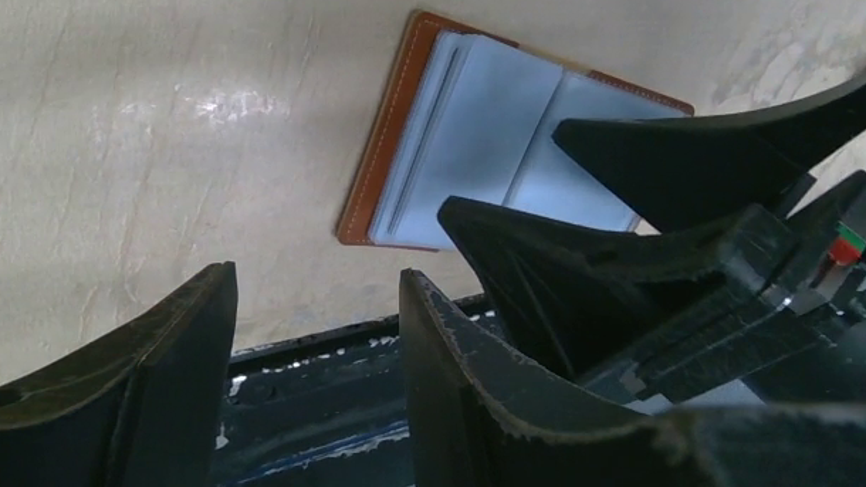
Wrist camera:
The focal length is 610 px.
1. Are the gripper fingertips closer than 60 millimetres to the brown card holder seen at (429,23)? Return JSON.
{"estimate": false}
